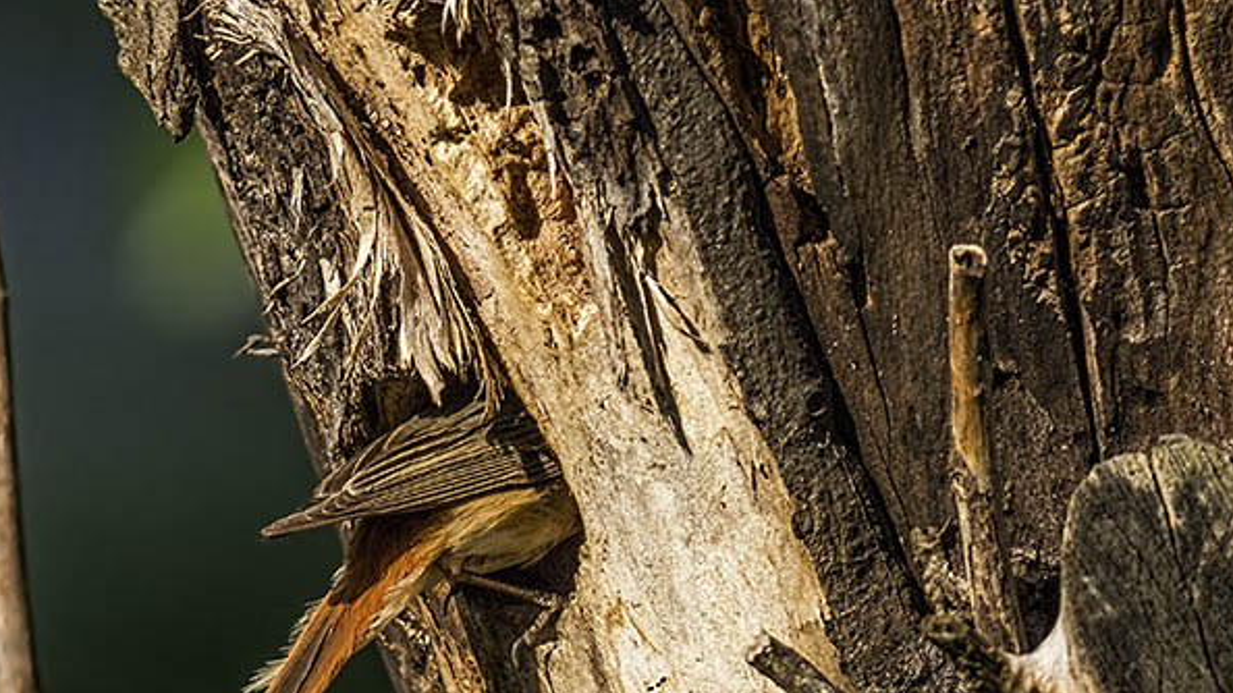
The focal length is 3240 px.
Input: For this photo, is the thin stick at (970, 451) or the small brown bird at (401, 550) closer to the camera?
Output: the thin stick
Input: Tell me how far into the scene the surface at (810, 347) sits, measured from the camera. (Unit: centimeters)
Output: around 59.3 cm
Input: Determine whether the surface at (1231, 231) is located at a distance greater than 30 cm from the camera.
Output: yes
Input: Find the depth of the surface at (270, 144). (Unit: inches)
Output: around 25.7 in
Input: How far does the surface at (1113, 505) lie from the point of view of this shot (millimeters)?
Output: around 547 mm
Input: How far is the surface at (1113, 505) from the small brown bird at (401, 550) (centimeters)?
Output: around 18.3 cm
